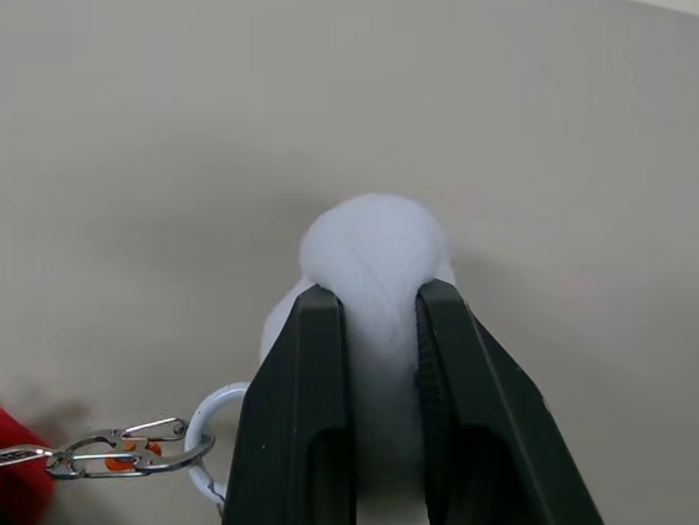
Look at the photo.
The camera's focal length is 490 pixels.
Depth of pixel (90, 457) from the viewer?
(A) 5.2 centimeters
(B) 24.6 centimeters
(C) 11.3 centimeters
-> (C)
Pixel (25, 427) is it farther from camera than pixel (417, 386)?
(A) Yes
(B) No
-> (A)
Which is the far one, pixel (10, 438) or pixel (366, 391)?
(A) pixel (10, 438)
(B) pixel (366, 391)
-> (A)
Guess how far pixel (432, 396) is from the lens.
(A) 6.7 centimeters
(B) 3.1 centimeters
(C) 0.7 centimeters
(D) 1.5 centimeters
-> (A)
What's the camera depth reading for pixel (65, 460)?
(A) 7.0 centimeters
(B) 11.4 centimeters
-> (B)
distance from pixel (90, 457) to pixel (366, 391)?
(A) 16.6 centimeters
(B) 7.9 centimeters
-> (B)
